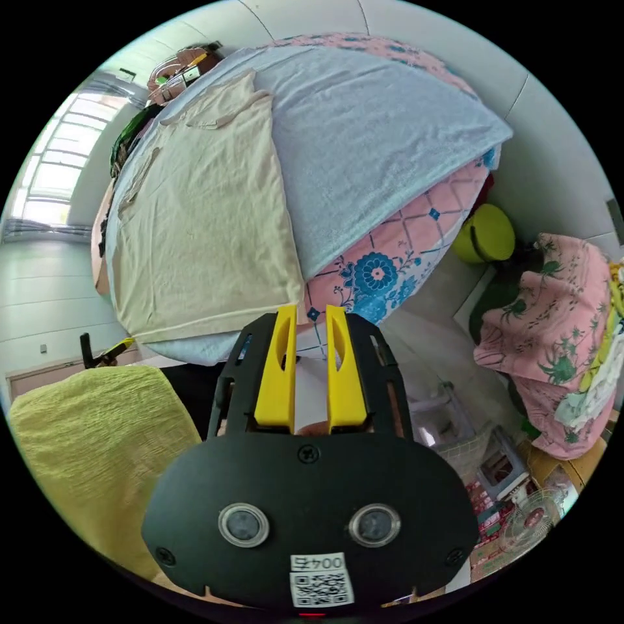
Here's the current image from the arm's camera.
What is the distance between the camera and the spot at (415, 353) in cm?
129.0
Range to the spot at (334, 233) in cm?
25.1
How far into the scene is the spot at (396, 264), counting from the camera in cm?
24.1
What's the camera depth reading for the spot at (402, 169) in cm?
21.1
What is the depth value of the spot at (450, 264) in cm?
111.6
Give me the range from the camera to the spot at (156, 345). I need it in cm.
39.6
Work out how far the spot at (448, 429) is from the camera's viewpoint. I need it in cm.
121.4
